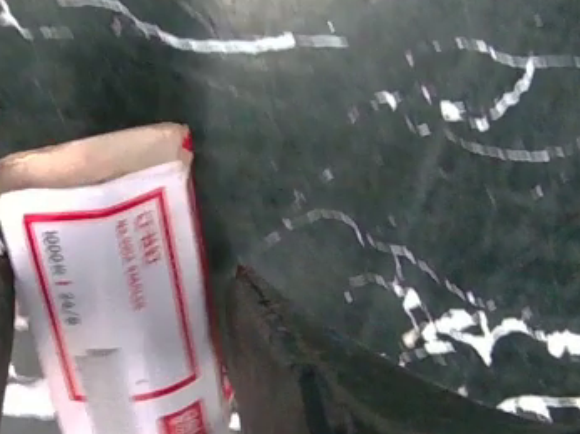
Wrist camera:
The z-distance from the camera to the staples located at (114, 296) is 0.125 m.
From the viewpoint of this photo, the spot at pixel (269, 272) is 0.161 m away.
From the camera's viewpoint, the closer of the spot at pixel (59, 74) and the spot at pixel (473, 428) is the spot at pixel (473, 428).
